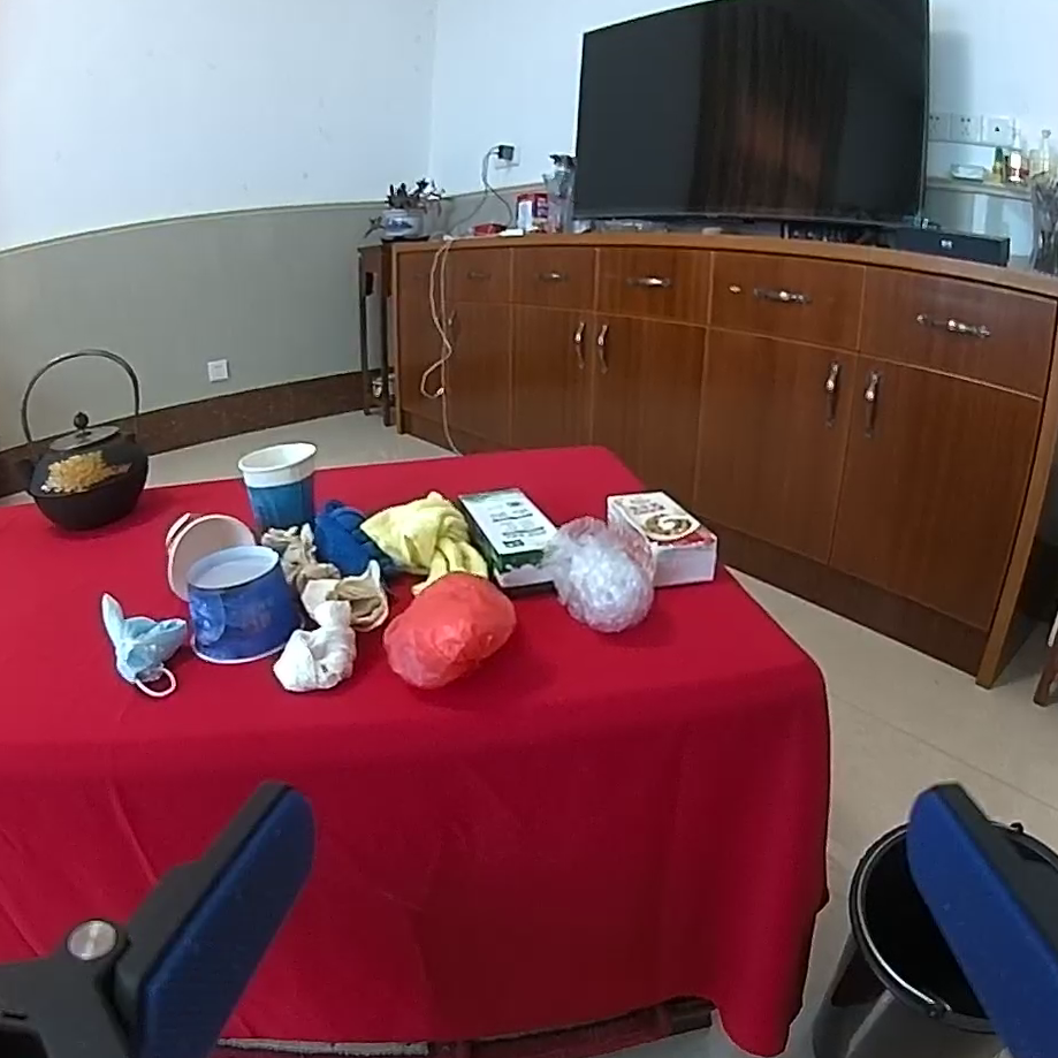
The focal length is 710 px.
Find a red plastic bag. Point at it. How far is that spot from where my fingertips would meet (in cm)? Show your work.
Where the fingertips would meet: at (604, 771), depth ≈ 13.1 cm
Red plastic bag: at (462, 619), depth ≈ 38.1 cm
Forward = object depth - fingertip depth = 38.1 - 13.1 = 25.0 cm
Right of the fingertips ≈ -7.8 cm
Down from the fingertips ≈ -1.7 cm
Distance = √(forward² + right² + down²) = √(25.0² + (-7.8)² + (-1.7)²) = 26.2 cm
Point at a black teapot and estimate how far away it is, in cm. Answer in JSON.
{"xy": [91, 474], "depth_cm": 58.6}
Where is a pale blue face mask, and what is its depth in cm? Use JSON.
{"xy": [142, 640], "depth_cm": 38.2}
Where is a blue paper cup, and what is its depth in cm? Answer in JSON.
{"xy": [244, 615], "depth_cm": 41.1}
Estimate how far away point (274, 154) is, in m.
2.306
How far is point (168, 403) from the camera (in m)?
2.440
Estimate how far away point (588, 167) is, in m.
1.942
